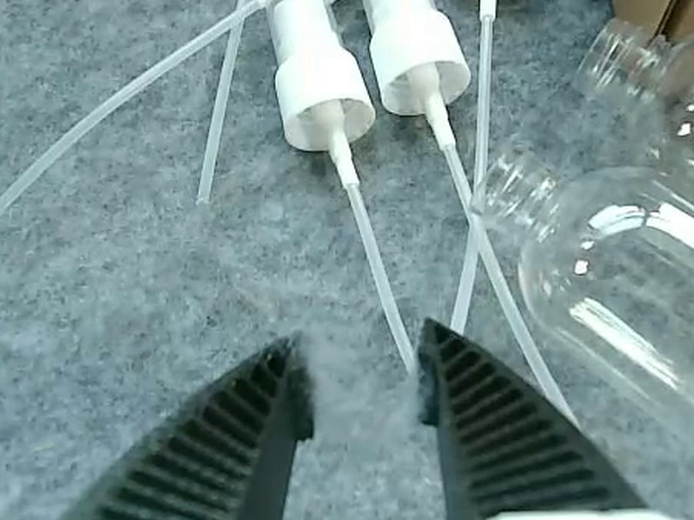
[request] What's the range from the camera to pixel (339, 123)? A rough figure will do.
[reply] Close to 17 cm.
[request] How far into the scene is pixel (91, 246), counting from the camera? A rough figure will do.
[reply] That's 18 cm.
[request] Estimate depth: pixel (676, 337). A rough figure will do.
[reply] Its depth is about 15 cm.
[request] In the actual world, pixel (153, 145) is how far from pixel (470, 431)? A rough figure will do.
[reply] I'd say 12 cm.
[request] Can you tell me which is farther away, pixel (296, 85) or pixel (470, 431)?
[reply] I think pixel (296, 85).
